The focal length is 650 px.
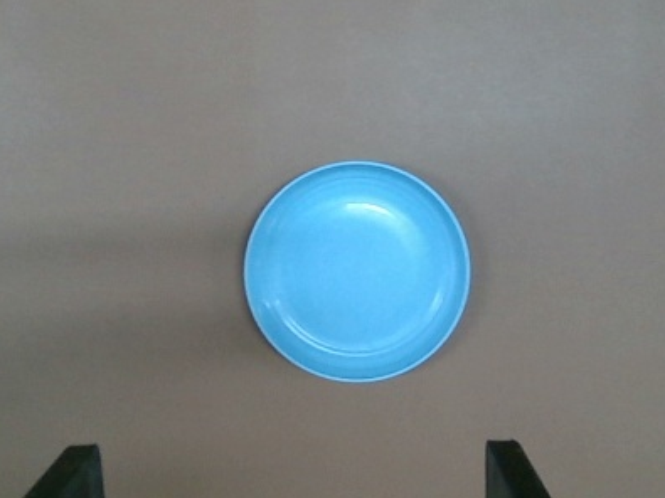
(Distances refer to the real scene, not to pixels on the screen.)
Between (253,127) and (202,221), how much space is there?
9.7 centimetres

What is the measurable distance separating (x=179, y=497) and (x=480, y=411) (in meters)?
0.299

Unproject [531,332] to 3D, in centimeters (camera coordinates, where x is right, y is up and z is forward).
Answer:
(18.2, -7.6, 60.0)

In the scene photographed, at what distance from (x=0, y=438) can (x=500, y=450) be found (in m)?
0.622

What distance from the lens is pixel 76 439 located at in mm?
632

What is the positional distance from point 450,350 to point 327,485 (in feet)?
0.574

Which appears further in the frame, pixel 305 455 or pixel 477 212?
pixel 305 455

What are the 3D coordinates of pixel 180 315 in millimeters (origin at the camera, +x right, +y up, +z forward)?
(-140, -61, 609)

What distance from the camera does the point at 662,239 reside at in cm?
58.2

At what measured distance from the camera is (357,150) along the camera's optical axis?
1.903 feet

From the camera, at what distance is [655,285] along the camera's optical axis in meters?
0.589

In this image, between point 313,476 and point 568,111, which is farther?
point 313,476

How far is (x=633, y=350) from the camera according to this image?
23.60 inches

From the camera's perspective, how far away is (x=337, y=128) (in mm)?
578

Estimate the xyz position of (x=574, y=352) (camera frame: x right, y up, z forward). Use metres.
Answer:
(0.223, -0.095, 0.601)

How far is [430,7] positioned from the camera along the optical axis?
0.559 metres

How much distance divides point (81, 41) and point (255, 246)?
9.50 inches

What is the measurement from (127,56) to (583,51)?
1.326ft

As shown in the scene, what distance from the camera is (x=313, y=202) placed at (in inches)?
22.78

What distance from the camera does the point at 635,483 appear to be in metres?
0.619

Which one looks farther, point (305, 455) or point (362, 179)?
point (305, 455)
